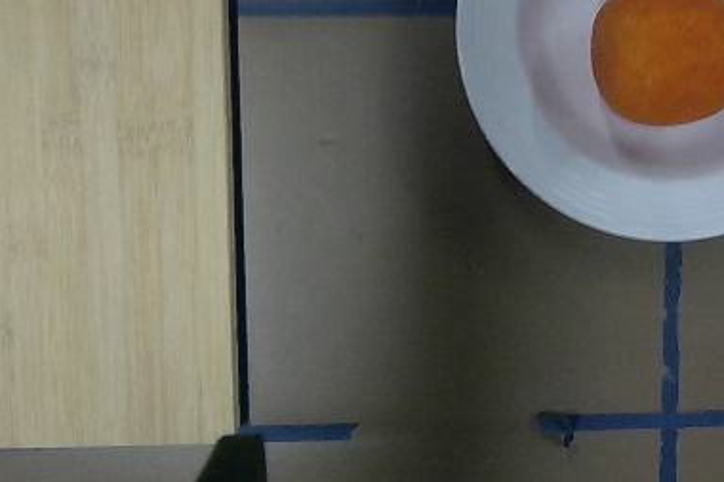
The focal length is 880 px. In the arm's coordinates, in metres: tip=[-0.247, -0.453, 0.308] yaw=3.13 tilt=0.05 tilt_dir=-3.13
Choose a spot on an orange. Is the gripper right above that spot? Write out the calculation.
Orange: pixel (667, 37)
Spot straight below the gripper: (451, 184)
Offset right in the image ≈ 0.099 m
Offset up in the image ≈ 0.078 m
Image right, in the arm's axes = (cos(yaw), sin(yaw)) = (cos(3.13), sin(3.13)) = (-1.000, 0.012)
Image up, in the arm's axes = (-sin(yaw), cos(yaw)) = (-0.012, -1.000)
Move = offset right × image right + offset up × image up = 0.099 × (-1.000, 0.012) + 0.078 × (-0.012, -1.000) = (-0.100, -0.077) m
Target = tip + move = (-0.247, -0.453) + (-0.100, -0.077) = (-0.347, -0.530) m
Distance to move = √((-0.100)² + (-0.077)²) = 0.126 m
Lined up (within 0.02 m)? 0.126 ≥ 0.02, so no
